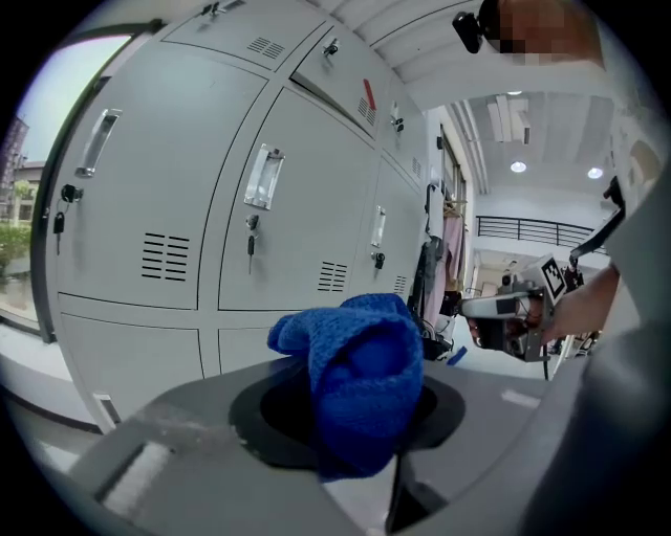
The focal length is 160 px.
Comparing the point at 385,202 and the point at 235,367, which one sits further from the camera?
the point at 385,202

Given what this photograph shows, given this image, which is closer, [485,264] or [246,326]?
[246,326]

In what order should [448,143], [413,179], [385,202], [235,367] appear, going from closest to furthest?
[235,367], [385,202], [413,179], [448,143]

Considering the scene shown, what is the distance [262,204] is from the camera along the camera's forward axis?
22.2cm

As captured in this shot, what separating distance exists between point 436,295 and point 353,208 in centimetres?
101.2

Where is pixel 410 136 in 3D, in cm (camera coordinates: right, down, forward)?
(26.9, -50.6, 45.9)

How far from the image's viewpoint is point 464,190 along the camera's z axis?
9.719 feet

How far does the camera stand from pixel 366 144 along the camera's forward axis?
1.089ft

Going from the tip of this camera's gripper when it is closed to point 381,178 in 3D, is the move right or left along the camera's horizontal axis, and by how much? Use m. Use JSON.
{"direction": "right", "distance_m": 0.104}

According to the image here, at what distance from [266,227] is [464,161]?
446.7 cm

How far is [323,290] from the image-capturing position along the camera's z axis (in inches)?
12.48

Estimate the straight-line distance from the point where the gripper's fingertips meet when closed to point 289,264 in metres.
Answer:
0.19

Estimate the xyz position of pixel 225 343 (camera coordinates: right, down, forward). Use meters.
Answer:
(-0.184, 0.120, 0.212)

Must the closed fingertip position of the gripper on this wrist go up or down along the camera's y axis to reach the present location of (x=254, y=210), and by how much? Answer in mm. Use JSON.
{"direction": "up", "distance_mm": 145}

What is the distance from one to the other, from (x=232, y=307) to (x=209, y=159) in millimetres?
224

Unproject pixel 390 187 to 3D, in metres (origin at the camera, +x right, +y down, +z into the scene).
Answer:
(0.147, -0.236, 0.408)

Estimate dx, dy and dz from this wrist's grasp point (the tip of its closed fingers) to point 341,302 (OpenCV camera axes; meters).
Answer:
(-0.002, 0.017, 0.239)

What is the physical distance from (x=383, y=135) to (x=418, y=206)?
28.6cm

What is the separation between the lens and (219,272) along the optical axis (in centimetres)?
19.9

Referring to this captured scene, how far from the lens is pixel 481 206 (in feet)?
9.54

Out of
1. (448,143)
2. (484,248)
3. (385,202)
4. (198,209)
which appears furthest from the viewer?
(484,248)

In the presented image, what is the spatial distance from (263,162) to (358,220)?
221mm

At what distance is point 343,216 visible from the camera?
32.1 centimetres

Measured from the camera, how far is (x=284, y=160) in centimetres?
22.8

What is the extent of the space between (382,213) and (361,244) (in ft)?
0.38

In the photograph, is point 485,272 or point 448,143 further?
point 485,272

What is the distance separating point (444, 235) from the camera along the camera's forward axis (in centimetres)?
101.2
